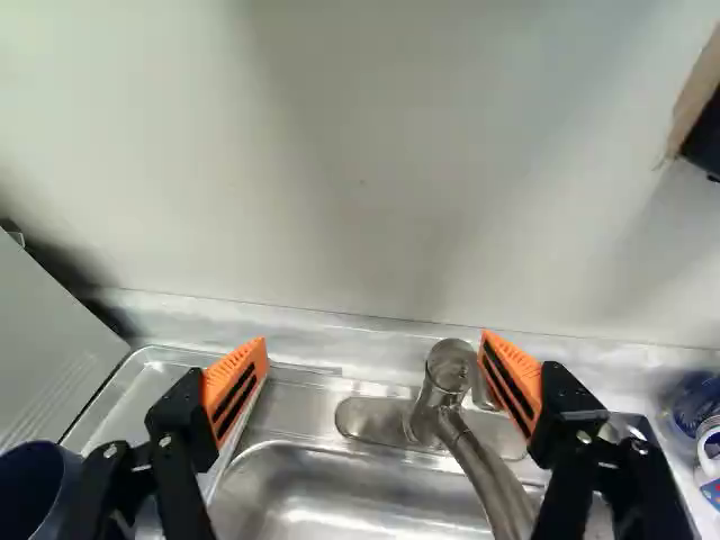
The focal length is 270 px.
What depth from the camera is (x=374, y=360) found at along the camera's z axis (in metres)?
0.423

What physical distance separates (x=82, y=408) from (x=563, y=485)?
1.827 feet

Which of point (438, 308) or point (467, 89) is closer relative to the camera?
point (467, 89)

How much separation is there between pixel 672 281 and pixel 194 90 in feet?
1.653

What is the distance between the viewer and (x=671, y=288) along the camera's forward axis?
11.44 inches

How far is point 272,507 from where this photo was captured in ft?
1.175

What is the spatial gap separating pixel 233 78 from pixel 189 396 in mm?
230

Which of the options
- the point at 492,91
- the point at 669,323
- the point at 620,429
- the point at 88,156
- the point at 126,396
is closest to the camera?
the point at 492,91

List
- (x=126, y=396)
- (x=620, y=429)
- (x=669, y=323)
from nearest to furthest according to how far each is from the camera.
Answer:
(x=669, y=323), (x=620, y=429), (x=126, y=396)

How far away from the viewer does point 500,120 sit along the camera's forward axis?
7.99 inches

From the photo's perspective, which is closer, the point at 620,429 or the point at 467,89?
the point at 467,89

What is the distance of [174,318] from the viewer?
0.425m

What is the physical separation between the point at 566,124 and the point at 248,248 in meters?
0.338

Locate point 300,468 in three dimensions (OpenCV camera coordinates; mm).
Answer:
(-94, 253, 362)

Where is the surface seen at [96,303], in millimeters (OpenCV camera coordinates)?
(-450, 35, 433)

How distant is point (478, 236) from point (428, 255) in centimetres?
5.6

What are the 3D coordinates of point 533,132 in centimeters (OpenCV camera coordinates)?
(12.6, -11.5, 20.5)

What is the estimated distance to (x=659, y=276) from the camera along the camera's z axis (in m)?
0.281

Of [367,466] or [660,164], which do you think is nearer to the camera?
[660,164]

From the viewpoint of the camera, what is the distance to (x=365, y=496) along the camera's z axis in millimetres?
351

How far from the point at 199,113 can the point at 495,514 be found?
37.1cm

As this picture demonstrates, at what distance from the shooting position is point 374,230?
0.950 feet

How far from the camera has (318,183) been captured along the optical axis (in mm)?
260
